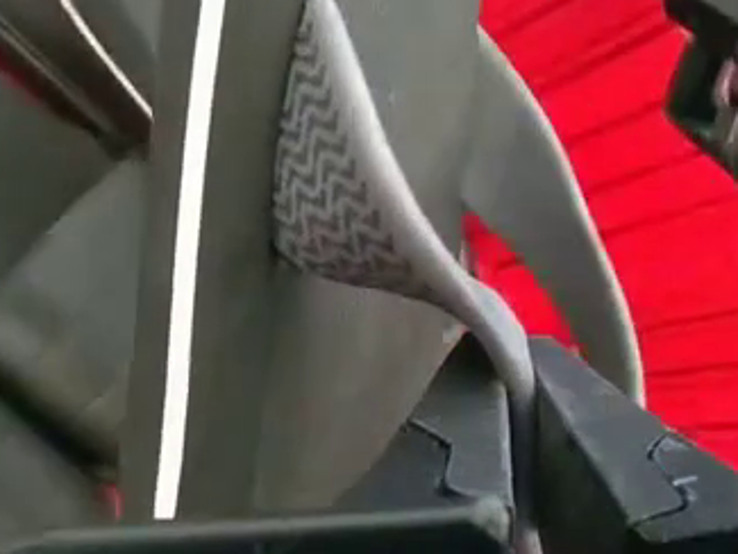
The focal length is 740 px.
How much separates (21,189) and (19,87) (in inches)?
1.75

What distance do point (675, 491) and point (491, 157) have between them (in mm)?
91

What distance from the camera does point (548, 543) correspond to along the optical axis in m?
0.087

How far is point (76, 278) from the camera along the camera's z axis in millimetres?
249

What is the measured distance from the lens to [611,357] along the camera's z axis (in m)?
0.140

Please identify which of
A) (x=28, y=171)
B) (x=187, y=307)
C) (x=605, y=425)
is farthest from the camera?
(x=28, y=171)

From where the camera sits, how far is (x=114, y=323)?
0.843ft

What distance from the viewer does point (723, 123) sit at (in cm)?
21.1

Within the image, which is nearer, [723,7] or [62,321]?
[723,7]

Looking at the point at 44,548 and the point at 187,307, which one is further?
the point at 187,307

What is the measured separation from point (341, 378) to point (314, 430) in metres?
0.011

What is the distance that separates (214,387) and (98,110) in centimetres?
20.5

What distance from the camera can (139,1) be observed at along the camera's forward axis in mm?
233

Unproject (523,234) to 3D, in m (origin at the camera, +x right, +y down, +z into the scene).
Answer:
(0.032, -0.009, 0.147)

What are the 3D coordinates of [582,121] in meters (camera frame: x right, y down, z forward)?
(0.100, -0.073, 0.331)

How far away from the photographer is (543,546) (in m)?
0.089

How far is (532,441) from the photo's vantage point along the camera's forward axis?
89mm

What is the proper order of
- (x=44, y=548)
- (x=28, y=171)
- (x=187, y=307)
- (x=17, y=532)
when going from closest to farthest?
(x=44, y=548) → (x=187, y=307) → (x=17, y=532) → (x=28, y=171)

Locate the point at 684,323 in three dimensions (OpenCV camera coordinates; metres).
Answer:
(0.162, 0.024, 0.362)

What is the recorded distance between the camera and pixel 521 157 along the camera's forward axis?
0.142 m

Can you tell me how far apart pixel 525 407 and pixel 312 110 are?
0.054 m

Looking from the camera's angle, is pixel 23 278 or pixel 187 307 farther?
pixel 23 278

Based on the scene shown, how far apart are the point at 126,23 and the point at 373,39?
141 mm
